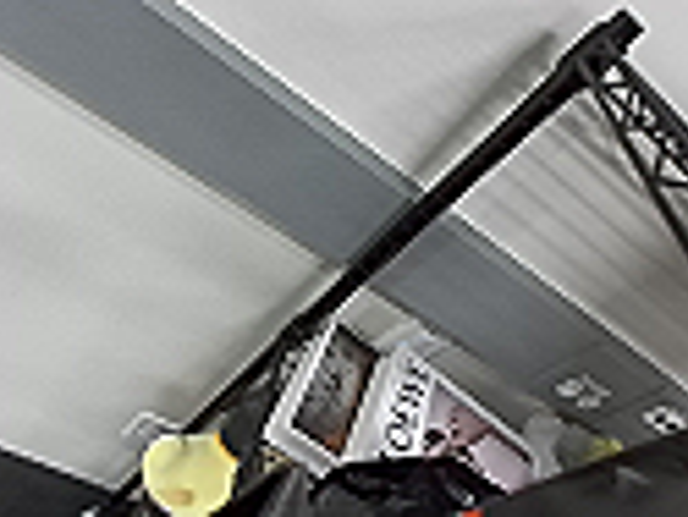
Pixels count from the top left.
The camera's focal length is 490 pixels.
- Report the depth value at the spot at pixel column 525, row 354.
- Roughly 0.634 m.
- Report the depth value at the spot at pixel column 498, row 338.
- Roughly 0.622 m.
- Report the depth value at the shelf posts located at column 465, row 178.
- Roughly 0.452 m.
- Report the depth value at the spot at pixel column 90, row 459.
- Roughly 1.100 m.
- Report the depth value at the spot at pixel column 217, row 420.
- Roughly 0.840 m.
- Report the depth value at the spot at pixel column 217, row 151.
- Roughly 0.521 m.
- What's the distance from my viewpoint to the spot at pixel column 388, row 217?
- Roughly 0.531 m.
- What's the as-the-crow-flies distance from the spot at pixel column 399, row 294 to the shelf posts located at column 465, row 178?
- Roughly 0.194 m.
